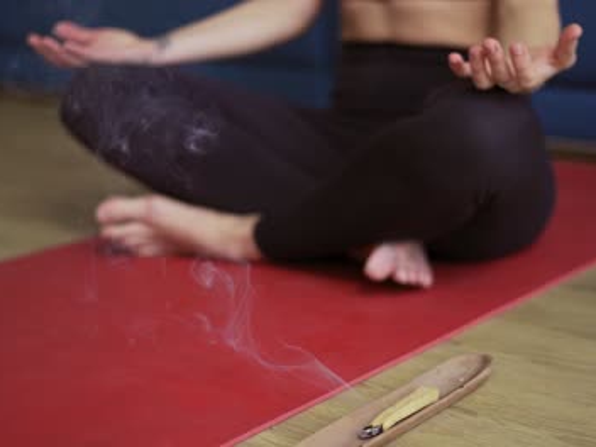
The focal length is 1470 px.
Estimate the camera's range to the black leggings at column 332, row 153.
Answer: I'd estimate 82.8 in.
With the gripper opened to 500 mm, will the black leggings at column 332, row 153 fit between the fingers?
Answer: yes
